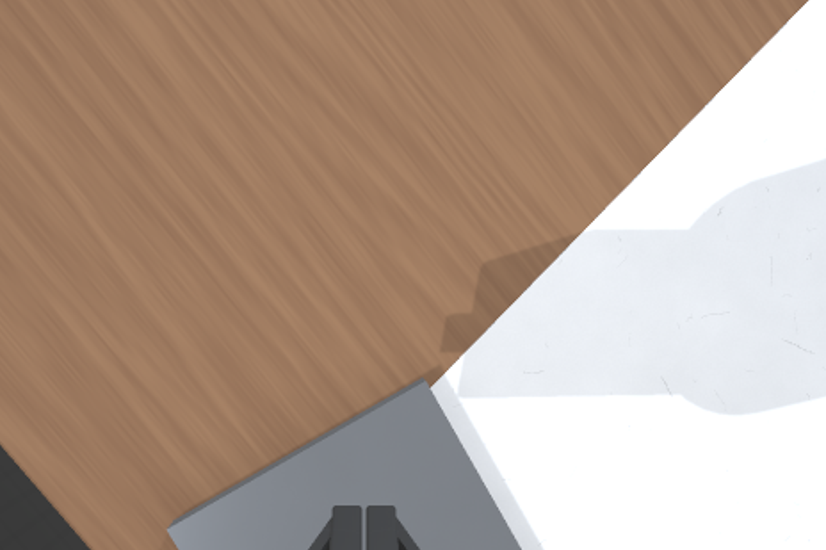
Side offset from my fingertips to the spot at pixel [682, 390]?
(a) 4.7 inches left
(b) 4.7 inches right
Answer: (b) 4.7 inches right
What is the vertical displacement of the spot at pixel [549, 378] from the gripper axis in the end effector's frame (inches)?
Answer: 0.3 inches up
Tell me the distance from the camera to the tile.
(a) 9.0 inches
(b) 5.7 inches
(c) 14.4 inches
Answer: (a) 9.0 inches
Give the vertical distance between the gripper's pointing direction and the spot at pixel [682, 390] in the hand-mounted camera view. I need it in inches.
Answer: 0.1 inches up
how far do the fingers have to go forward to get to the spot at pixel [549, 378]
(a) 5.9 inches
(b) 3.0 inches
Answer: (b) 3.0 inches
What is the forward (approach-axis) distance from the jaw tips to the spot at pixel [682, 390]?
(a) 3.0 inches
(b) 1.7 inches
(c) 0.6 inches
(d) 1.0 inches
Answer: (a) 3.0 inches
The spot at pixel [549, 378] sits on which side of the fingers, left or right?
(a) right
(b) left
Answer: (a) right
